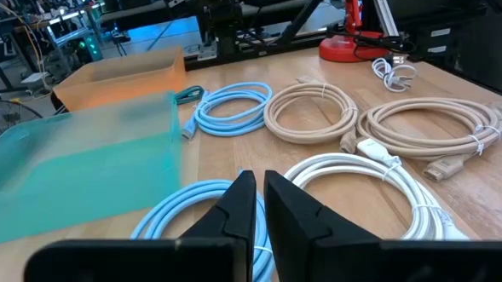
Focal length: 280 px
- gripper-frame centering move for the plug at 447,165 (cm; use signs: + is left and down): -20.5, 6.9
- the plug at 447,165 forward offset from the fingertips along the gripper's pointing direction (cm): 14.9
